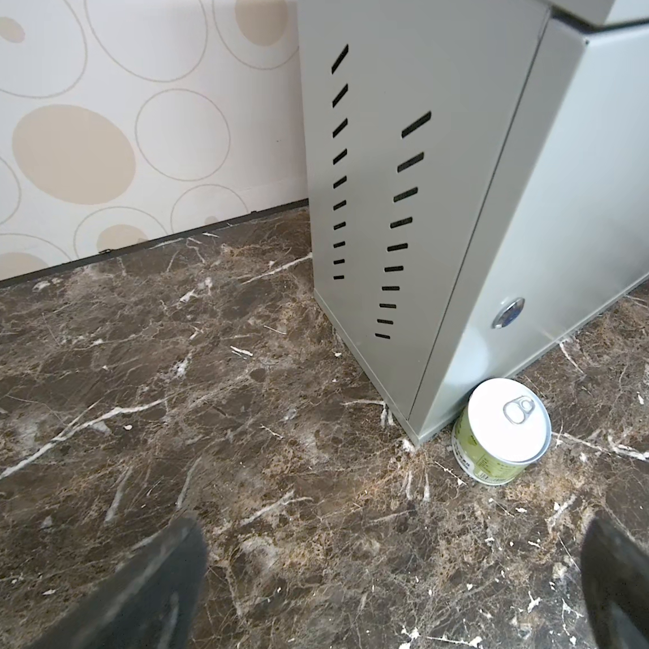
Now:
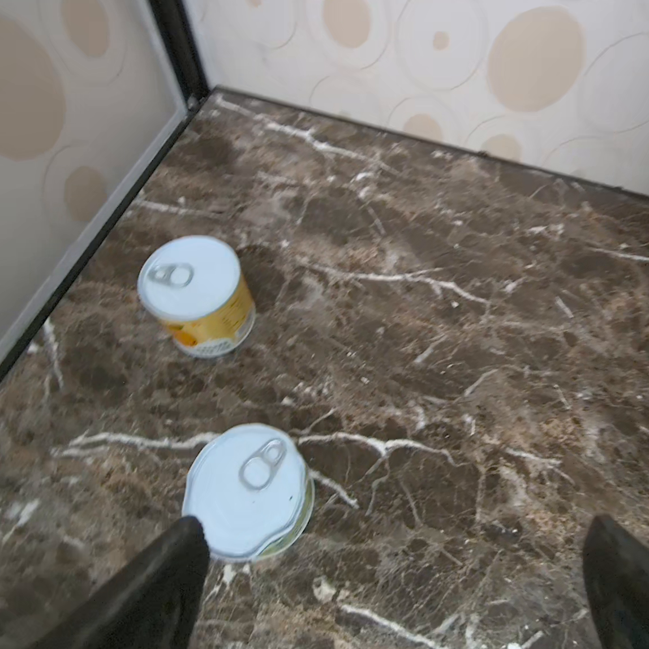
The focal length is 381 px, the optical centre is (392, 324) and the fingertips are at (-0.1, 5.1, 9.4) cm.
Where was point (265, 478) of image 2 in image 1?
out of view
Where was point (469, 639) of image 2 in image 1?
out of view
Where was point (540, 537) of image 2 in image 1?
[303, 573]
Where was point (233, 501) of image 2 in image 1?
out of view
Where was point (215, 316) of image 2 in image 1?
out of view
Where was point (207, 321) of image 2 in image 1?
out of view
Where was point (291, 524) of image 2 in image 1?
out of view
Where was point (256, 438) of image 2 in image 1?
out of view
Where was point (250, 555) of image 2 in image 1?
out of view
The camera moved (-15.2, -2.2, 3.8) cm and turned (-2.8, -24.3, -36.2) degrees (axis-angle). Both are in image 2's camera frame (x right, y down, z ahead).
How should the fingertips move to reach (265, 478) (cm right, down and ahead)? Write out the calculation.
In image 1: out of view, so can't triangulate
Depth by eye ≈ 24.3 cm
Right of the camera ≈ -8.1 cm
Down from the camera ≈ 9.2 cm
Offset = (right, down, depth) - fingertips = (-8.1, 9.2, 24.3) - (-0.1, 5.1, 9.4) = (-8.0, 4.1, 14.9) cm
Between the fingers? no
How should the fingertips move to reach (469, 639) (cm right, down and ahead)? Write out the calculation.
In image 1: out of view, so can't triangulate
Depth by eye ≈ 26.6 cm
Right of the camera ≈ 5.4 cm
Down from the camera ≈ 20.6 cm
Offset = (right, down, depth) - fingertips = (5.4, 20.6, 26.6) - (-0.1, 5.1, 9.4) = (5.5, 15.5, 17.2) cm
Between the fingers? no
